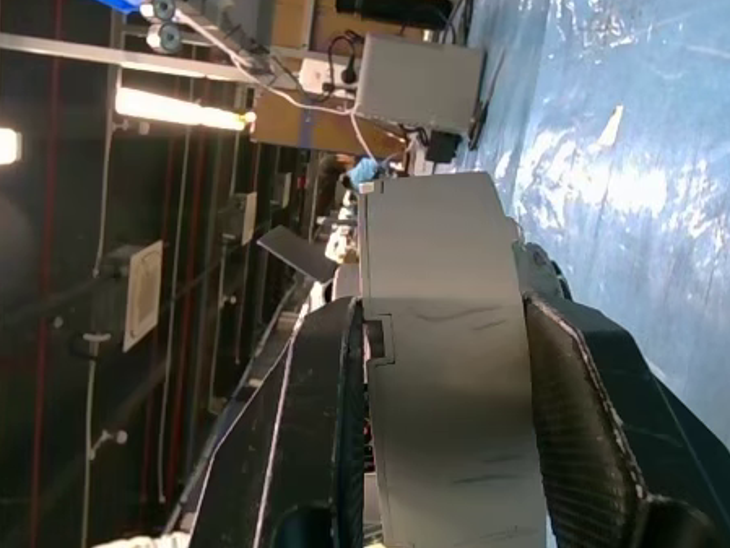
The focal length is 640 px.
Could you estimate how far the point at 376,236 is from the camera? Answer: 10.0 centimeters or so.
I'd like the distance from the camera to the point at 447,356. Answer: Its depth is about 9.0 centimeters.
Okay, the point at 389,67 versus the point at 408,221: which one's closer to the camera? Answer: That would be the point at 408,221.
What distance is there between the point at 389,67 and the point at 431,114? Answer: Roughly 9.2 centimeters in a straight line.
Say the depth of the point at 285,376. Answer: Somewhere near 7.4 centimeters.
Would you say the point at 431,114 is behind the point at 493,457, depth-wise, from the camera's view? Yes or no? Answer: Yes
